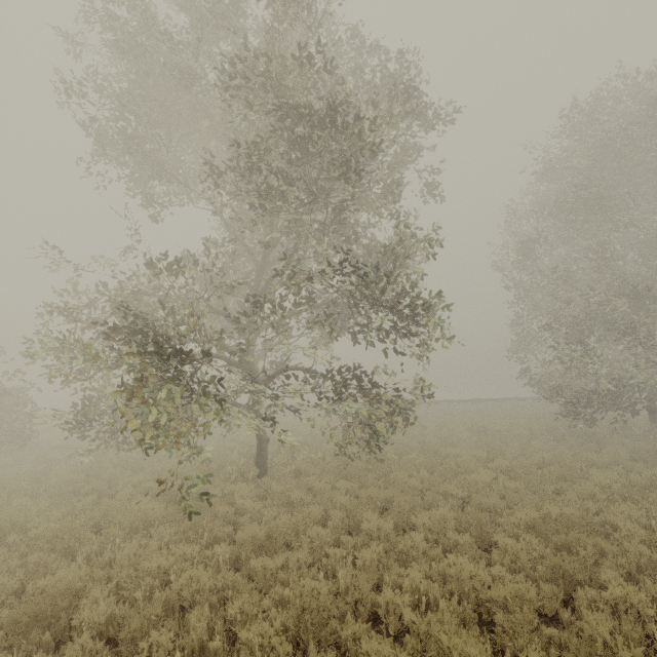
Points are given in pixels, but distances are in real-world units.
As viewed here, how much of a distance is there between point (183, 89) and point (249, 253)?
211 inches

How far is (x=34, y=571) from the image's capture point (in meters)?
5.84

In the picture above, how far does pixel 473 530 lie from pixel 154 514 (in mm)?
7211

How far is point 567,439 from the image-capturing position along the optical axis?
15.6 meters

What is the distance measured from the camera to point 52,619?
4.46 m

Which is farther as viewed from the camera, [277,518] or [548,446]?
[548,446]

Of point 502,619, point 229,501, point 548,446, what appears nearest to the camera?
point 502,619

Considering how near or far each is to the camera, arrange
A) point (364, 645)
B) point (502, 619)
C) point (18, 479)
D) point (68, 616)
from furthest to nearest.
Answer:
point (18, 479) → point (68, 616) → point (502, 619) → point (364, 645)

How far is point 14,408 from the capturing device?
16484mm

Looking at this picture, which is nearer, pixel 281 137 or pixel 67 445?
pixel 281 137

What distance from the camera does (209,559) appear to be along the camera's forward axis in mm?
6633

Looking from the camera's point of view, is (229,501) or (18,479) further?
(18,479)

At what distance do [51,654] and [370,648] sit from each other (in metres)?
4.34

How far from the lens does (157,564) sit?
19.3 feet

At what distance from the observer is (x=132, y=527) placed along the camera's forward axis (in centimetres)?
751

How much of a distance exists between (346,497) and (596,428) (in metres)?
16.5

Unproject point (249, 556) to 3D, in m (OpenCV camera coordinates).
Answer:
(-1.53, 4.44, 6.38)

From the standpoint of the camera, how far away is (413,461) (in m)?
12.2

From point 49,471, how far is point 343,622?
12.6 meters

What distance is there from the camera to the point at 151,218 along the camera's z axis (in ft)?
36.0

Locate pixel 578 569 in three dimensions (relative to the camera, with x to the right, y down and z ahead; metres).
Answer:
(4.10, 3.95, 5.39)

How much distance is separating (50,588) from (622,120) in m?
22.2
